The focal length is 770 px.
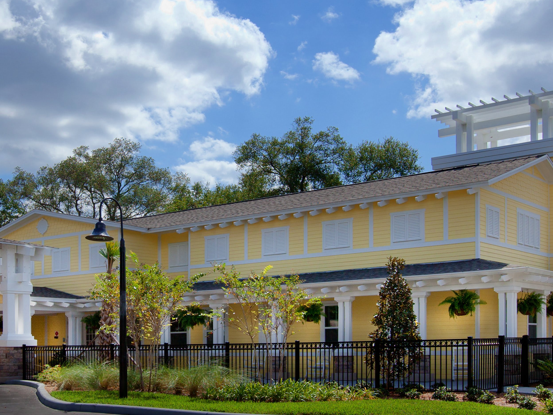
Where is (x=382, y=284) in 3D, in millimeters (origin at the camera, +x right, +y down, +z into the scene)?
(3239, 2395, 24554)

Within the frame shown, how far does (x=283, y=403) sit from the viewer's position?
1576 cm

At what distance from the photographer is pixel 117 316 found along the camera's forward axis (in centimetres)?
2551

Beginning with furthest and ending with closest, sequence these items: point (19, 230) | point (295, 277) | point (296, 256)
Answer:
point (19, 230) → point (296, 256) → point (295, 277)

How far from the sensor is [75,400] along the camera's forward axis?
53.9ft

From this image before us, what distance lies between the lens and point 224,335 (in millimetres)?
29482

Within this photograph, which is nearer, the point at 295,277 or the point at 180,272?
the point at 295,277

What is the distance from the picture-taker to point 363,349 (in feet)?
68.0

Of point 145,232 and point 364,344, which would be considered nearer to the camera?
point 364,344

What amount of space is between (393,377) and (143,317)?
6544 mm

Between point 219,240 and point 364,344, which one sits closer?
point 364,344

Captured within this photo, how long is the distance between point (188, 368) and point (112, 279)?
10.5 feet

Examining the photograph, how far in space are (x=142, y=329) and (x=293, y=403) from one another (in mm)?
6313

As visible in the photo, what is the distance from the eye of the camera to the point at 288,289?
22.1 m

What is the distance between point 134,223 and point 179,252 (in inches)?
130

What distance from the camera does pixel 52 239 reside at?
33.5 metres

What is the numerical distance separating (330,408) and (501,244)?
1367 cm

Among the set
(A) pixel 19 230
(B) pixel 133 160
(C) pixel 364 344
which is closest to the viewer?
(C) pixel 364 344

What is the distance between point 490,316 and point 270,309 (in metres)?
7.04

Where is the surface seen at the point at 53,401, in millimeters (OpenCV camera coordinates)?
(-4845, 4230, 16331)

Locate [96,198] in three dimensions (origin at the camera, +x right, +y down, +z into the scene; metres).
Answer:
(-12.96, -0.63, 54.75)

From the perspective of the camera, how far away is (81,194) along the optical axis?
5497 cm

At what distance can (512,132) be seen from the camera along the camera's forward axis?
35.2 meters
